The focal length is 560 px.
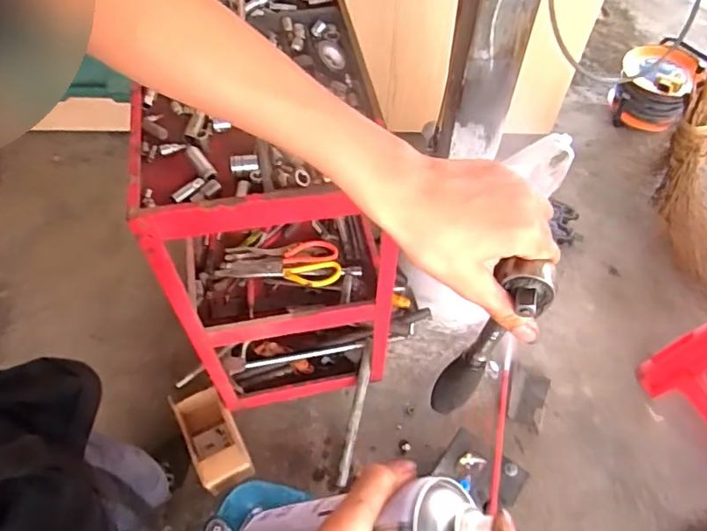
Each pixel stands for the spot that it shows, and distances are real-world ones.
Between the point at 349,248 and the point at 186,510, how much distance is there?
684mm

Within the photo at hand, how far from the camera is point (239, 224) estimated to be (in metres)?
0.760

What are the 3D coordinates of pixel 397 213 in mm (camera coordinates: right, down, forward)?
(26, -31, 331)

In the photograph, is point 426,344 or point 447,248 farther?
point 426,344

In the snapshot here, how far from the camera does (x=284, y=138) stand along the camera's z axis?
31.7 cm

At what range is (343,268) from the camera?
1.102 metres

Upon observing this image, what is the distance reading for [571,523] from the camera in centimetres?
123.5

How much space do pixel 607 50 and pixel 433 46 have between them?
1.032 m

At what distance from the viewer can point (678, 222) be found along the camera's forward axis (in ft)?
4.713

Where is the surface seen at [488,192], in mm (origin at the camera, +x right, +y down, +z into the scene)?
(82, -44, 332)

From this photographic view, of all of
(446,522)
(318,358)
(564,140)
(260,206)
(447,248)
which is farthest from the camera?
(318,358)

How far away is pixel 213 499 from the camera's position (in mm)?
1242

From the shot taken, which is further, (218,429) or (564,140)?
(218,429)

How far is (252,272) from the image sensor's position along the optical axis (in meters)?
1.099

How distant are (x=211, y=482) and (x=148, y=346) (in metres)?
0.441

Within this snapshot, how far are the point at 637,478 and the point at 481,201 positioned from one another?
1266 mm

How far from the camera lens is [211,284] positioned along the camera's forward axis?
3.586ft

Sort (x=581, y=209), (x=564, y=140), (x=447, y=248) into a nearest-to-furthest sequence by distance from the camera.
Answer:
(x=447, y=248) < (x=564, y=140) < (x=581, y=209)

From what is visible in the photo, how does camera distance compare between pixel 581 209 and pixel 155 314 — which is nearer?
pixel 155 314

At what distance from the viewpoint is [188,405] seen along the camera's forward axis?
4.244ft

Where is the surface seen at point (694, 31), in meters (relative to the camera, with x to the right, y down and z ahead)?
(1.496, -1.025, 2.365)

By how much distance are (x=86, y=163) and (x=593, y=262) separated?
162.4 cm

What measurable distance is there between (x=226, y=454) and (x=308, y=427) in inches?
8.23
